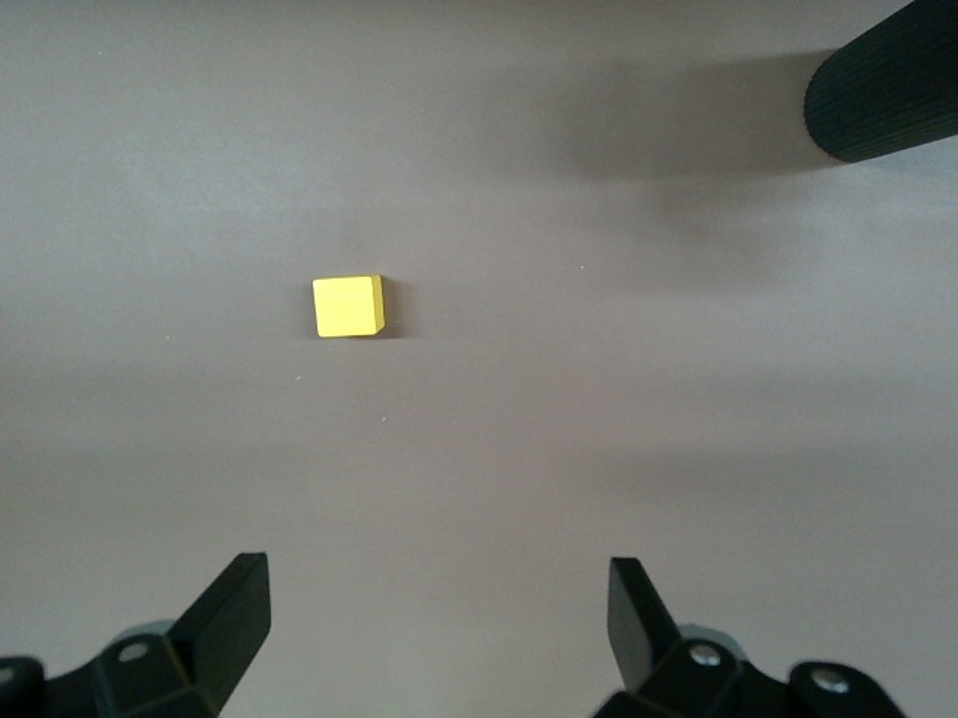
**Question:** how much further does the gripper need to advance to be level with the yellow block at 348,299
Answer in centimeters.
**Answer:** about 33 centimeters

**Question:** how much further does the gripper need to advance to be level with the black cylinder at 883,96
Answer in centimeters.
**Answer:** about 24 centimeters

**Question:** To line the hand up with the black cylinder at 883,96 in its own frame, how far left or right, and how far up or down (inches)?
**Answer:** 11 inches to the right; 8 inches up

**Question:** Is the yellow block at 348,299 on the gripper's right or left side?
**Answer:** left

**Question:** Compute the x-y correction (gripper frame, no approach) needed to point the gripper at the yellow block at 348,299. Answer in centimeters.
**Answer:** 10 centimeters to the left; 7 centimeters up

